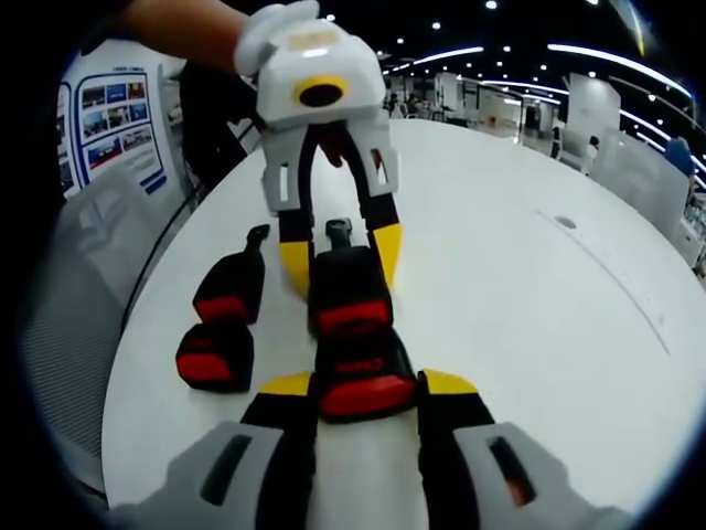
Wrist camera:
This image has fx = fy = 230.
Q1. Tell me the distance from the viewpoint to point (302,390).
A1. 0.086m

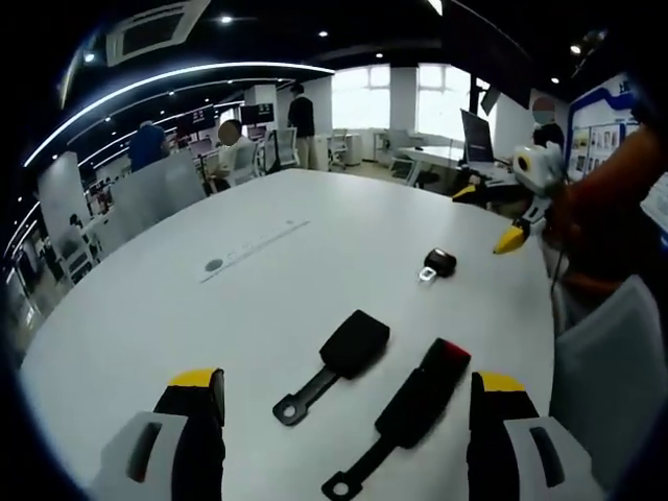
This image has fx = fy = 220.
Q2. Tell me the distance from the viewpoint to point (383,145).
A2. 4.311m

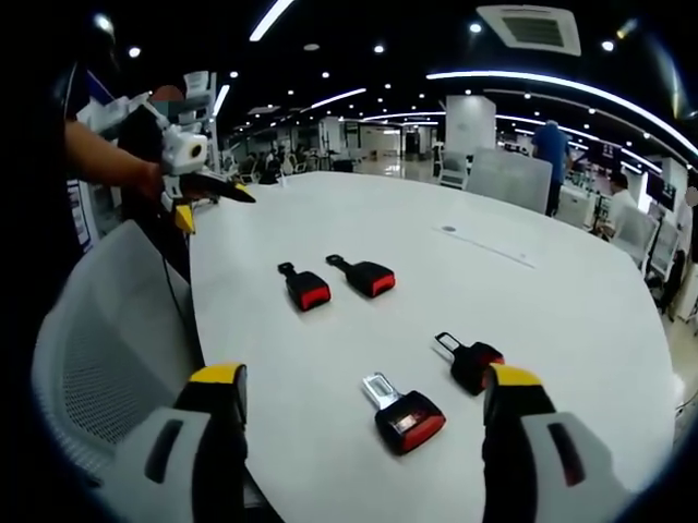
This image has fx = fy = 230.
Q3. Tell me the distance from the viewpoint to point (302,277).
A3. 0.344m

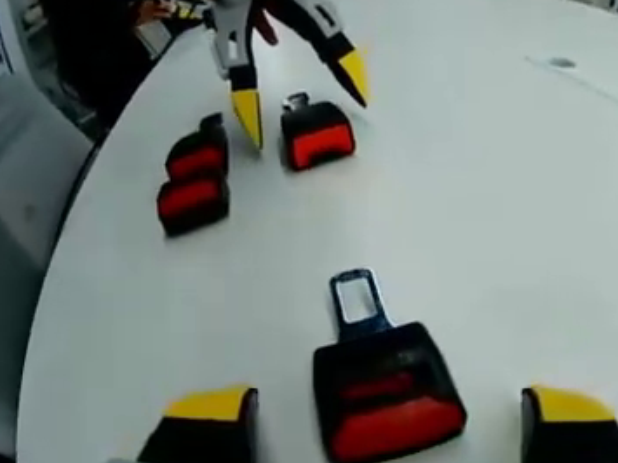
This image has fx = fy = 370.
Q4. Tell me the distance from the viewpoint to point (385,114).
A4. 0.313m

